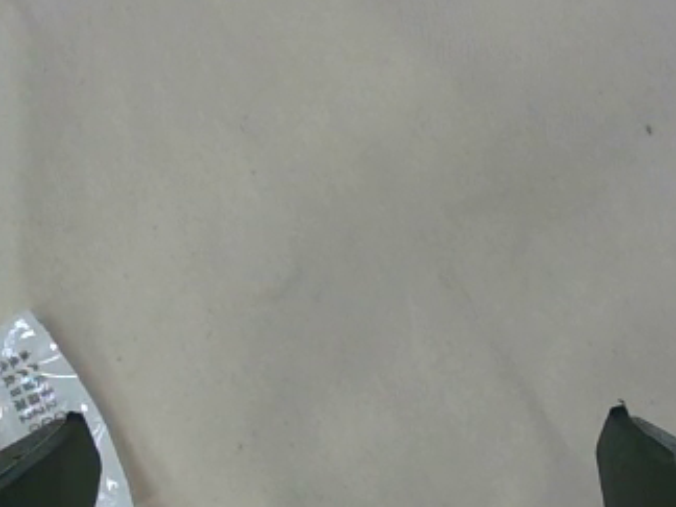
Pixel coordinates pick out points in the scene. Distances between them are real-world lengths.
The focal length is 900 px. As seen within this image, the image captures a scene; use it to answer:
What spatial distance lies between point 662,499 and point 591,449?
11.2cm

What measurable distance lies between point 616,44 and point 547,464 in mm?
113

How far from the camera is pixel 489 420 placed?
0.747 feet

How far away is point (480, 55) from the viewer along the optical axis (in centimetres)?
24.6

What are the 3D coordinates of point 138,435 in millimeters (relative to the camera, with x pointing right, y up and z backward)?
(-51, -47, -230)

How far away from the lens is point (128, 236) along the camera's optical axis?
24.0cm

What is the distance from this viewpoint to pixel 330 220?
0.785 feet

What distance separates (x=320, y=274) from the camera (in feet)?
0.776

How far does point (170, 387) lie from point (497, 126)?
0.361ft

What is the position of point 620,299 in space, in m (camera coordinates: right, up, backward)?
(0.073, -0.012, -0.232)

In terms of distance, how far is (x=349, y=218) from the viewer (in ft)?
0.784

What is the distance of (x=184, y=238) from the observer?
9.44 inches

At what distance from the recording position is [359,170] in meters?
0.241

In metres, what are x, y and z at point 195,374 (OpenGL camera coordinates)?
(-0.037, -0.032, -0.233)

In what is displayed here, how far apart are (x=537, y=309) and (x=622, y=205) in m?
0.036

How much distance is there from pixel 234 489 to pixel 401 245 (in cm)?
7.6

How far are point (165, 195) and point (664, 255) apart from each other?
0.132 meters

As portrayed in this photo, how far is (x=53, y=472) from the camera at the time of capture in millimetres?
125
